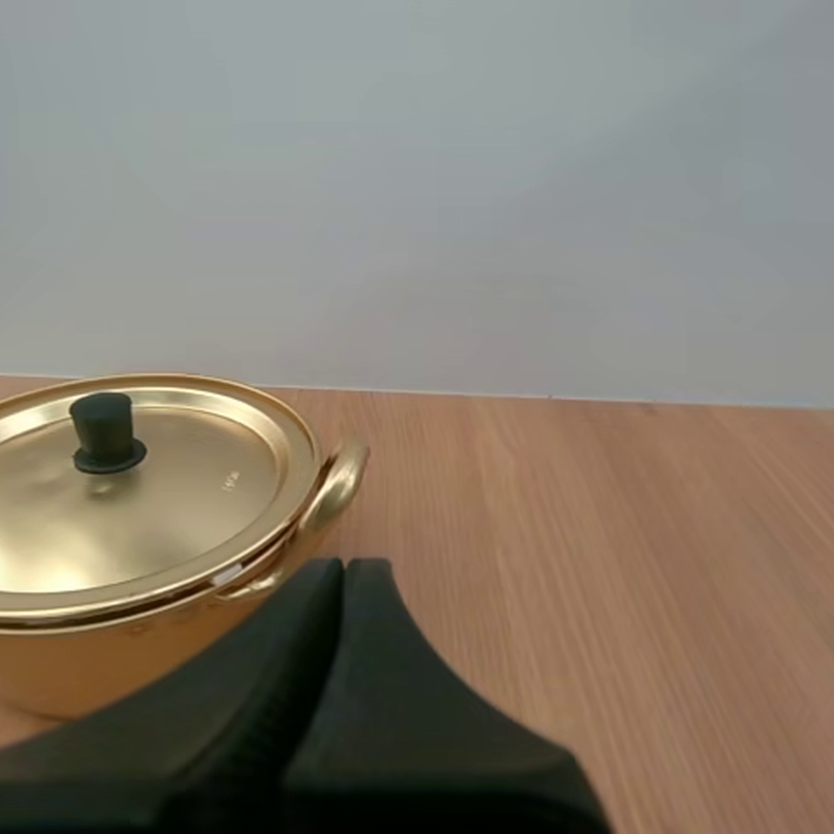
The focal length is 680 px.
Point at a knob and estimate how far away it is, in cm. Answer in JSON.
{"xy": [105, 433], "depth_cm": 25.9}
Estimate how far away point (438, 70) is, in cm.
39.9
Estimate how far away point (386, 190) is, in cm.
43.2
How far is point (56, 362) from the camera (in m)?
0.487
